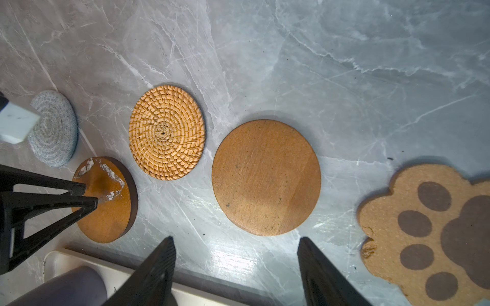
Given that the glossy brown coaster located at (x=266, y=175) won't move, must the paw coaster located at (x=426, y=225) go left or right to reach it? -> Left.
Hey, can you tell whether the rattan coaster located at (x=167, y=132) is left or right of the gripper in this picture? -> Left.
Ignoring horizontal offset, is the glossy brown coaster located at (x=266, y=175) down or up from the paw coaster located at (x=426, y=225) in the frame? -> Up.
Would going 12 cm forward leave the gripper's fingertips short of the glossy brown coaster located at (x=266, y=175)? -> No.
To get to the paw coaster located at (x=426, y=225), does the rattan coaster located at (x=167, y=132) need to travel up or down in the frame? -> Down.
